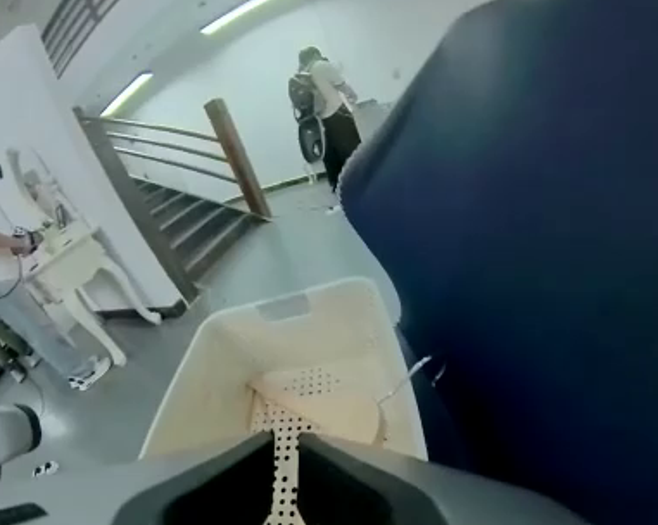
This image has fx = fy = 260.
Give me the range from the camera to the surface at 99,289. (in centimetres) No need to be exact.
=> 159
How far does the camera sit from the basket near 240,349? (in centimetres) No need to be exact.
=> 36
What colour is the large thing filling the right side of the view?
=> It is dark blue.
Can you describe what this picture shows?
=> A tilted indoor view shows a pale plastic basket in front of the gripper, a large dark blue surface on the right, a staircase with a railing, and a person wearing a backpack in the background.
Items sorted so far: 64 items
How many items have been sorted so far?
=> 64 items
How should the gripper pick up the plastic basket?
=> Grip it by the rim.
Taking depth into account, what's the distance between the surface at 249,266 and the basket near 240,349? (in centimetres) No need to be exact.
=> 153
